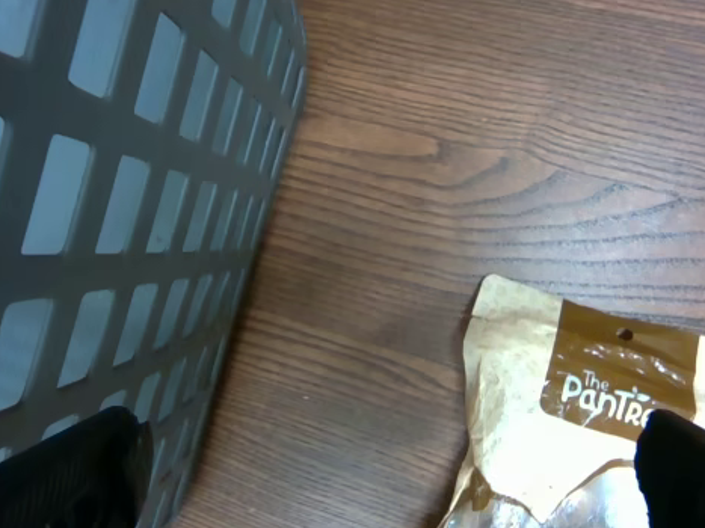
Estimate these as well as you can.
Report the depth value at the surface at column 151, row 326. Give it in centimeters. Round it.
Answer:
18
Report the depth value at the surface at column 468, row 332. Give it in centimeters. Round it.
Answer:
26
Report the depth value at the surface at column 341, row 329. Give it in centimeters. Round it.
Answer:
29
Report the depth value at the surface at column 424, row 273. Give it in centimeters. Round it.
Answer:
28
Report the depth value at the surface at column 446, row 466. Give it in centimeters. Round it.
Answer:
28
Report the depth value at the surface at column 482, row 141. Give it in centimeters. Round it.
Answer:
27
